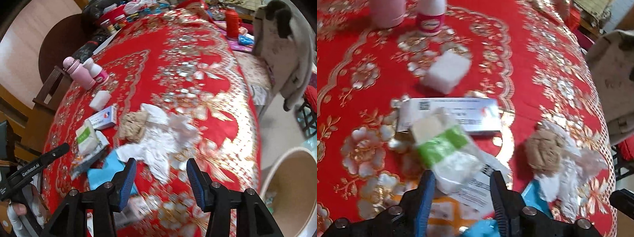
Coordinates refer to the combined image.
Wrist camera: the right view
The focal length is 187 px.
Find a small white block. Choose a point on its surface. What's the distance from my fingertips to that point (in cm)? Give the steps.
Where the fingertips would meet: pixel (461, 180), depth ≈ 13.1 cm
Small white block: pixel (447, 72), depth ≈ 23.0 cm
Ahead = object depth - fingertip depth = 23.0 - 13.1 = 9.9 cm
Right of the fingertips ≈ -1.7 cm
Down from the fingertips ≈ -11.1 cm
Straight-line distance = √(ahead² + right² + down²) = √(9.9² + (-1.7)² + (-11.1)²) = 15.0 cm
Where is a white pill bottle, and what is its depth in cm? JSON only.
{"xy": [433, 6], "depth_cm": 24.6}
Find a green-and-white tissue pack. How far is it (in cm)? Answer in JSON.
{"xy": [446, 146], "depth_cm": 18.0}
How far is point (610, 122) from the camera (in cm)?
65.9
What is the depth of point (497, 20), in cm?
38.7
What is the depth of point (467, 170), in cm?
17.9
